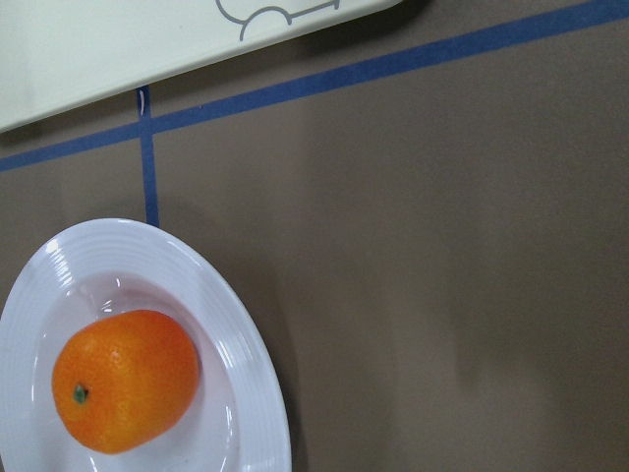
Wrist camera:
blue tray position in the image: Not in view
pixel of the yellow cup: Not visible
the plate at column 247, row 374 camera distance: 211 mm
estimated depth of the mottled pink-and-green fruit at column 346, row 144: Not in the image
